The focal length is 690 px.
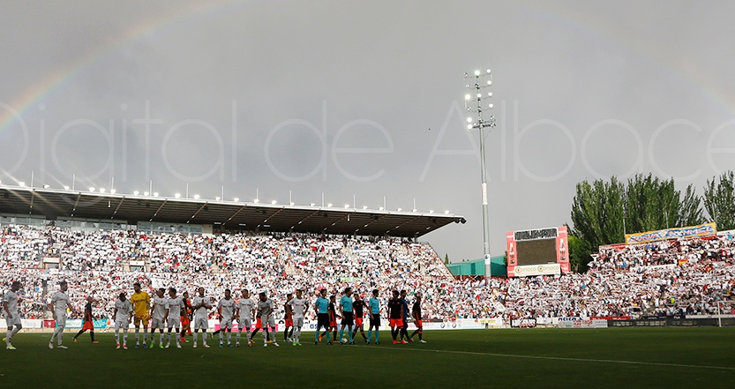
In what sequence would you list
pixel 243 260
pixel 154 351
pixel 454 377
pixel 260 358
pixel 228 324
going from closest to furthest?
pixel 454 377, pixel 260 358, pixel 154 351, pixel 228 324, pixel 243 260

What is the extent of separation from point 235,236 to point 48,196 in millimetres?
17924

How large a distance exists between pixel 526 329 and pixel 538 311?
42.5 feet

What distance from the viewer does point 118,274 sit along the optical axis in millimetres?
57781

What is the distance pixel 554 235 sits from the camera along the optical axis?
2848 inches

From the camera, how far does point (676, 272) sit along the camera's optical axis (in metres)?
57.8

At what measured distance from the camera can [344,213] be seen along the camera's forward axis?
68.6m

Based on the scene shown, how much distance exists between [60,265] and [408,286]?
30.3 meters

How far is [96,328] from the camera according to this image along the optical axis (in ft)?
146

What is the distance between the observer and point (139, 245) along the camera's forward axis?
63335mm

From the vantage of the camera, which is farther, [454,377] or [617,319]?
[617,319]

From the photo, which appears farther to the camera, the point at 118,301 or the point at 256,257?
the point at 256,257

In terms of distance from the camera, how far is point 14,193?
189ft

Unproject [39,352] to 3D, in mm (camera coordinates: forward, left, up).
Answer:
(19855, 9369, -4504)

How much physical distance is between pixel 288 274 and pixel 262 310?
41091mm

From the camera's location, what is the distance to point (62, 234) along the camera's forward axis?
202ft

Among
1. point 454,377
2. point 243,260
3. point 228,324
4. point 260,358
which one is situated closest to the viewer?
point 454,377

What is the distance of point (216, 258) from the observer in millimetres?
63659

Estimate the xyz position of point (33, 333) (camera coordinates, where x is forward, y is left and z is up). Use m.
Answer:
(38.66, 18.60, -7.75)

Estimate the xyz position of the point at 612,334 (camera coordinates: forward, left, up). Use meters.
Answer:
(32.02, -11.40, -6.51)

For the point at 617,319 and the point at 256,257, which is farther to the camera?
the point at 256,257

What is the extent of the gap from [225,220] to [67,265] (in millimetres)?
16229

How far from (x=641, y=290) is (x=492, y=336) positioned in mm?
29801
